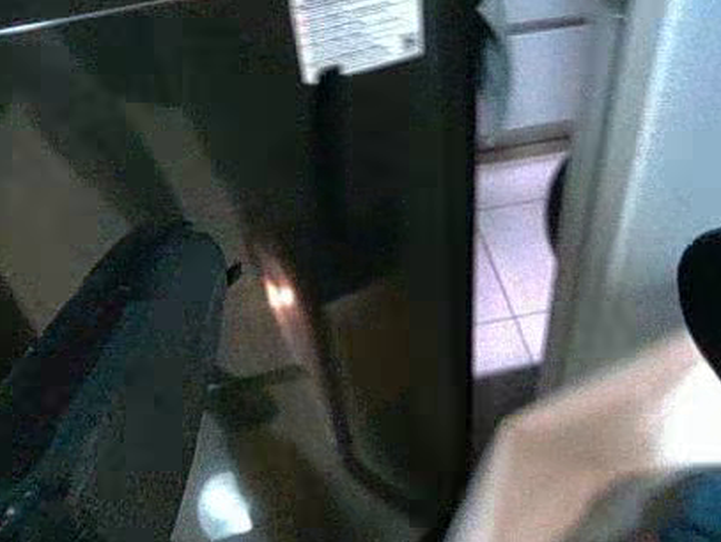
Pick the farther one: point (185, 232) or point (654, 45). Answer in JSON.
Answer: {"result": "point (654, 45)"}
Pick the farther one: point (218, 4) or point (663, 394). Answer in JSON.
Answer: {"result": "point (218, 4)"}
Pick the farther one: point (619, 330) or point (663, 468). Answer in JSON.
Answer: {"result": "point (619, 330)"}
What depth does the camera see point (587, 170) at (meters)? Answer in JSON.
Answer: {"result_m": 0.421}
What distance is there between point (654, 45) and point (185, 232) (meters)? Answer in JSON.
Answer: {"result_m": 0.292}
